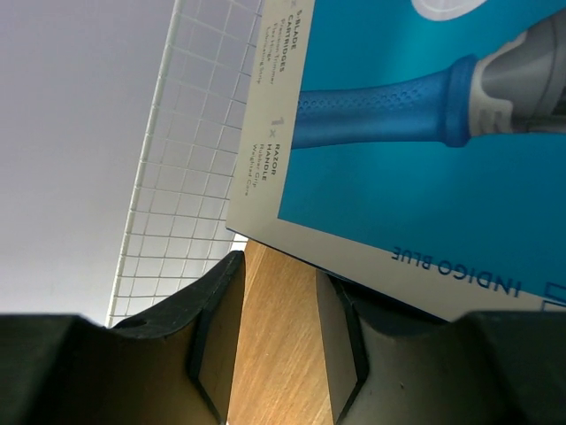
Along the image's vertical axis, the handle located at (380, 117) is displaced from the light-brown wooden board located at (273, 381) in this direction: up.
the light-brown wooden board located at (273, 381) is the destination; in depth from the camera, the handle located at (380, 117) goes farther
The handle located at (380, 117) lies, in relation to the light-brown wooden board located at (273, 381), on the right side of it in the image.
